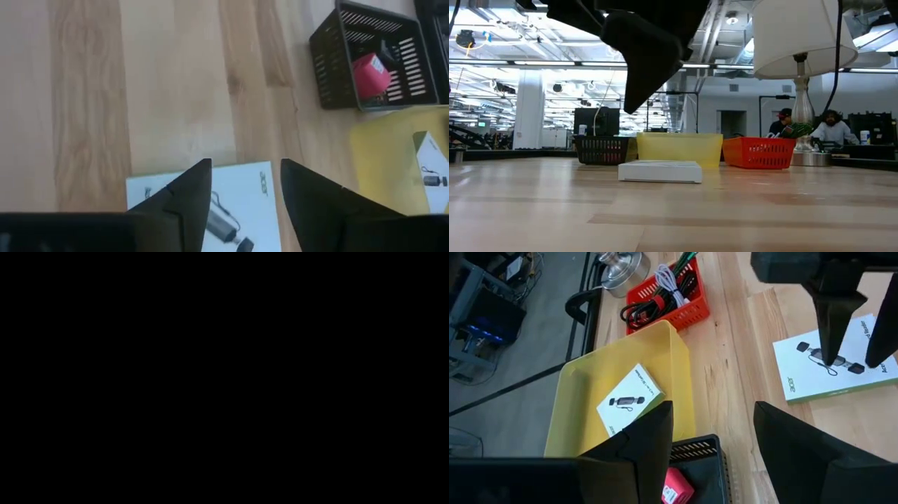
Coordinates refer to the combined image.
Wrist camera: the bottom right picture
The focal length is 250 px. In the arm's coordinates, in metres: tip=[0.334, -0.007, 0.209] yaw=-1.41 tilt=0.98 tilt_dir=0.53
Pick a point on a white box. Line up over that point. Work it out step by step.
White box: at (839, 368)
Spot straight below the gripper: (793, 474)
Offset right in the image ~ 0.074 m
Offset up in the image ~ 0.104 m
Image right, in the arm's axes = (cos(yaw), sin(yaw)) = (cos(-1.41), sin(-1.41)) = (0.160, -0.987)
Image up, in the arm's axes = (-sin(yaw), cos(yaw)) = (0.987, 0.160)
Move = offset right * image right + offset up * image up = 0.074 * (0.160, -0.987) + 0.104 * (0.987, 0.160) = (0.114, -0.056) m
New position = tip + move = (0.334, -0.007) + (0.114, -0.056) = (0.448, -0.063) m
Length of the move = sqrt(0.114**2 + (-0.056)**2) = 0.127 m
Already lined up (within 0.02 m)? 0.127 >= 0.02, so no
